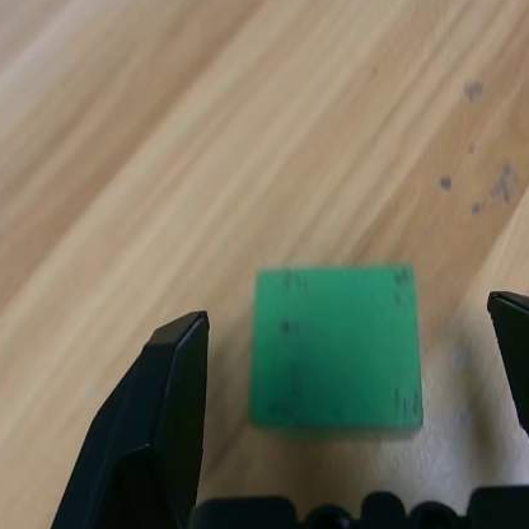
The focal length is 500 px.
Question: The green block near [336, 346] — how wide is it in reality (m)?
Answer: 0.041 m

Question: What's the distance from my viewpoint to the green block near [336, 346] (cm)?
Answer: 12.2 cm

